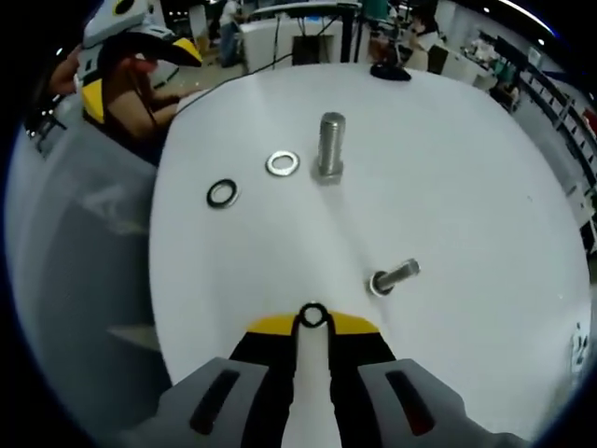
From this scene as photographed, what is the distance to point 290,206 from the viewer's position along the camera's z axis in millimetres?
177

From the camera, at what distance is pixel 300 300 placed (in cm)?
14.1

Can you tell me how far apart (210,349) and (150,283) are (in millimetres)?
91

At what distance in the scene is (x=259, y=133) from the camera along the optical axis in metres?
0.225

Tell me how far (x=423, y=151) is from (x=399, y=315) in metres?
0.202

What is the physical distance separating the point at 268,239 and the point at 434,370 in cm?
18.6

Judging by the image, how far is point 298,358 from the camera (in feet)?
0.399

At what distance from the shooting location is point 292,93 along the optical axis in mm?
274

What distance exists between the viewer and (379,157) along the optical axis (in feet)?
0.666

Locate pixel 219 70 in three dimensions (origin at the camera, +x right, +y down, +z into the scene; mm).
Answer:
(-1392, -2578, 2239)

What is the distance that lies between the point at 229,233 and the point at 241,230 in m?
0.012

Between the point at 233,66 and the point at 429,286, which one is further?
the point at 233,66

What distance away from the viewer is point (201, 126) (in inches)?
9.73

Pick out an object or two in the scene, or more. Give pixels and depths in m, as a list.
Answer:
- large upright bolt (330, 145): 0.149 m
- small washer (314, 316): 0.130 m
- small bolt (397, 277): 0.103 m

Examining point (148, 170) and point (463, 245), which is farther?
point (148, 170)

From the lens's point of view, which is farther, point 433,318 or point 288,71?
point 288,71

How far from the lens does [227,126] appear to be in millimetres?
239

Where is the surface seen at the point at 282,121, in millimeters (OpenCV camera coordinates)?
(-30, -142, 236)
